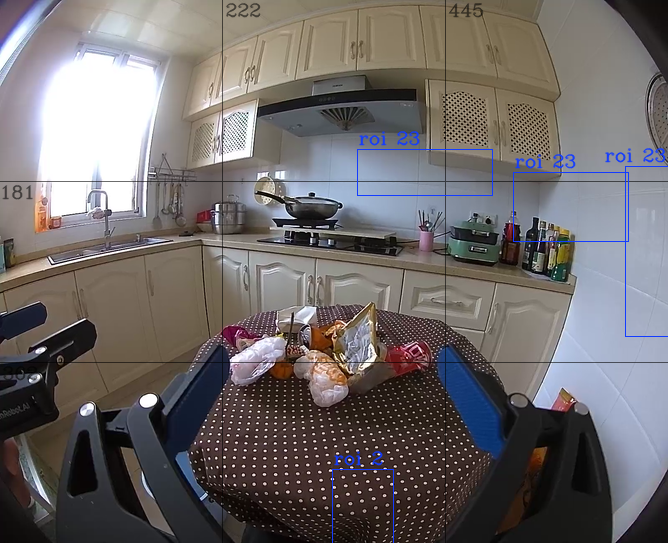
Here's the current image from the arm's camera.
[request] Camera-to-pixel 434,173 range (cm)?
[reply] Approximately 142.4 cm.
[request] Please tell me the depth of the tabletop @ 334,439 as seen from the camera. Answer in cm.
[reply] Approximately 26.8 cm.
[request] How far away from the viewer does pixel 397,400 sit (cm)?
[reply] Around 34.1 cm.
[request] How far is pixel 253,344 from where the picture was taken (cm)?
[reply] I'd say 42.4 cm.
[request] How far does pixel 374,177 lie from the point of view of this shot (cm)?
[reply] It's about 157.2 cm away.
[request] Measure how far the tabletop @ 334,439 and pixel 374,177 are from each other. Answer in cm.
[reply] My estimate is 156.3 cm.
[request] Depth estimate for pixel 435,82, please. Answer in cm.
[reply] Maybe 101.8 cm.
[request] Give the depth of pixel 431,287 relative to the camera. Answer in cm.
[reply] The camera is 102.6 cm from pixel 431,287.
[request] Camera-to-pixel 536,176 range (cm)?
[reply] Estimated at 103.7 cm.
